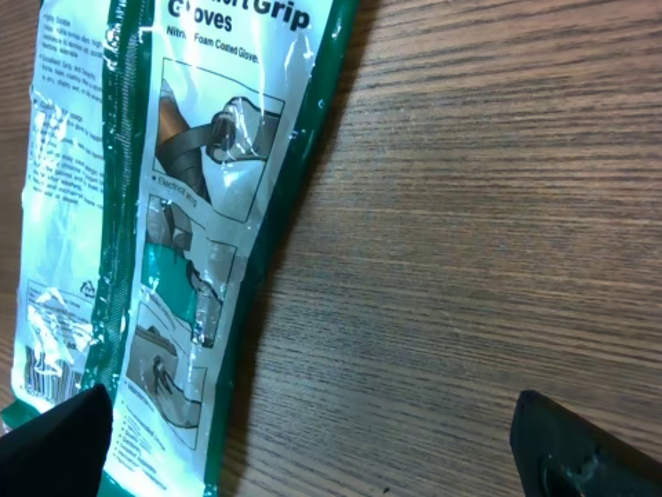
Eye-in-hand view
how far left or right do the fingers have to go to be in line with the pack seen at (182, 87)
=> 1.6 inches left.
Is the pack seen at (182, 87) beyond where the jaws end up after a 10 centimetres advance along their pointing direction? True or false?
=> False.
